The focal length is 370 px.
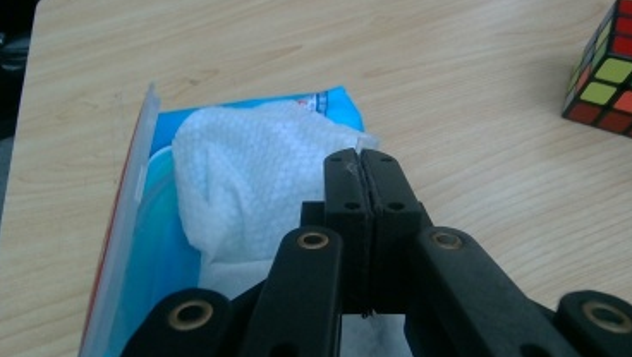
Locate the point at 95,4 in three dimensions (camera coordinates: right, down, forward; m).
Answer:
(-0.224, -0.178, 0.376)

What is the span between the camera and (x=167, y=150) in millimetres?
173

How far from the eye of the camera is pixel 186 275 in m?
0.16

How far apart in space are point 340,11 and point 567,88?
193mm

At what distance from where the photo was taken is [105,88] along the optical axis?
308mm

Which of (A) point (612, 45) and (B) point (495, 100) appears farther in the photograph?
(B) point (495, 100)

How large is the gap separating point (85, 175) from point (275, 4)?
0.22 m

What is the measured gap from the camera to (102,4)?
0.37 metres

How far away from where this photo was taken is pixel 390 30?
0.31m

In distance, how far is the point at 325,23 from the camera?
0.32 m

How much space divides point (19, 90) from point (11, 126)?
0.427 ft

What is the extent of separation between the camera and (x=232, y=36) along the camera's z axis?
12.86 inches

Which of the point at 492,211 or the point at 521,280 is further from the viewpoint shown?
the point at 492,211

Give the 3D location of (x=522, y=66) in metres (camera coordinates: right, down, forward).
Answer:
(0.157, -0.085, 0.276)

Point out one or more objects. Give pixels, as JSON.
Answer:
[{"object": "white wipe", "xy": [251, 175]}]

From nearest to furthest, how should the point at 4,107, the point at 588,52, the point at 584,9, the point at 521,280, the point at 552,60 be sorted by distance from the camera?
the point at 521,280
the point at 588,52
the point at 552,60
the point at 584,9
the point at 4,107

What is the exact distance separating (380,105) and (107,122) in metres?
0.21

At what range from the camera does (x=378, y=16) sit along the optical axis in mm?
321
